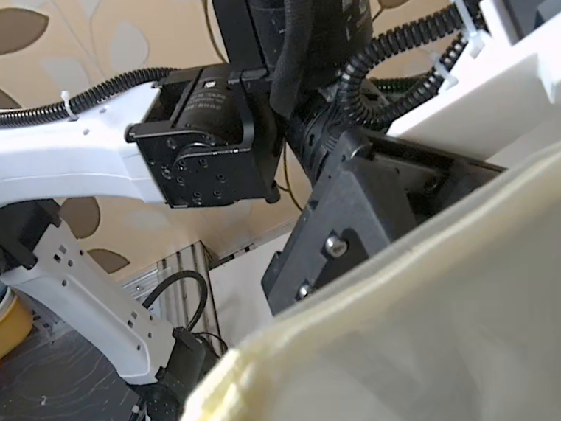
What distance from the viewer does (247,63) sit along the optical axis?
0.838 ft

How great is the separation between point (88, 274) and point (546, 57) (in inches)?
16.97

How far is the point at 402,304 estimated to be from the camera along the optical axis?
4.30 inches

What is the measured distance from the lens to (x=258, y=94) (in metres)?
0.261

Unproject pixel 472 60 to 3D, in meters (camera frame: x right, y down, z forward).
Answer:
(0.071, -0.052, 0.194)

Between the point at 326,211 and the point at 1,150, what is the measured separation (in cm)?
24.2

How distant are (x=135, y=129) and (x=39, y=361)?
2.428 ft

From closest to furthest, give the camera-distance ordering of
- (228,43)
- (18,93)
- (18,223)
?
(228,43)
(18,223)
(18,93)

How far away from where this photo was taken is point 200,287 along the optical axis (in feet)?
2.770

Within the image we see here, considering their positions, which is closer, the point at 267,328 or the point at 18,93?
the point at 267,328

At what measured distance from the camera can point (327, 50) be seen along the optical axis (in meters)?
0.241

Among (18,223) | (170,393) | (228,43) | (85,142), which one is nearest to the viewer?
(228,43)

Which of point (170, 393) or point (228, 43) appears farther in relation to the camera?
point (170, 393)

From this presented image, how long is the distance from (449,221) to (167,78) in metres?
0.228

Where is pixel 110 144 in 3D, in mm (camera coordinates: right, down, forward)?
(-100, -36, 282)

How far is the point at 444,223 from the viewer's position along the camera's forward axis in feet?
0.371

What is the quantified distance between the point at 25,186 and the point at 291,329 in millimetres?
294

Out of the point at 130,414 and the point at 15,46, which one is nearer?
the point at 15,46

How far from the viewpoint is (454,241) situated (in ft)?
0.367

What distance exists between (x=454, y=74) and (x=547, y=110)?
0.113 feet

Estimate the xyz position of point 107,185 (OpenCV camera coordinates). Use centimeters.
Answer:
(-11.0, -1.5, 30.3)

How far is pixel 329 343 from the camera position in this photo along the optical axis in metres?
0.103

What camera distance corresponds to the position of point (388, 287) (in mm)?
106
